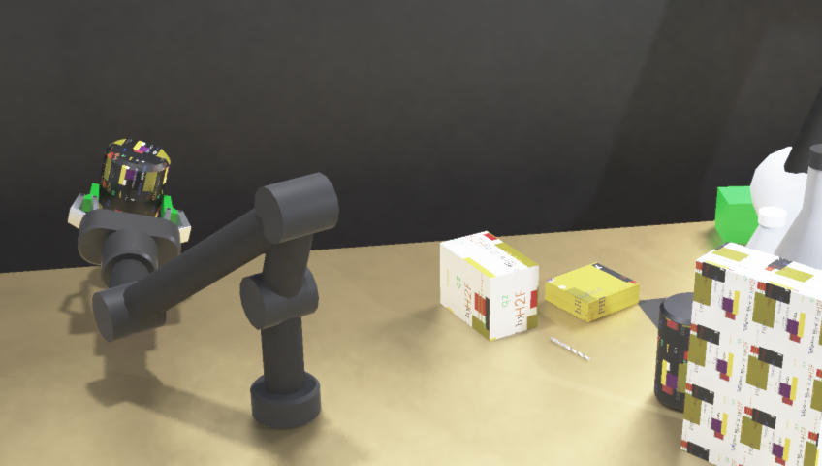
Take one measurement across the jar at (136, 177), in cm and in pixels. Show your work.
Actual span ≈ 7.8 cm
Edge pixels: (102, 170), (165, 183)
Span in pixels = √((165 − 102)² + (183 − 170)²) = 64 px
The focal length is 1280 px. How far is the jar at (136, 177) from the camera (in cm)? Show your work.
Depth = focal length × actual span / span in pixels = 1280 × 7.8 / 64 = 156.0 cm
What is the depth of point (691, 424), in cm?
128.2
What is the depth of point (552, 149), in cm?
196.5
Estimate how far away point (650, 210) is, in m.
2.03
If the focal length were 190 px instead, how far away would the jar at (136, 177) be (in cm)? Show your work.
Depth = focal length × actual span / span in pixels = 190 × 7.8 / 64 = 23.2 cm
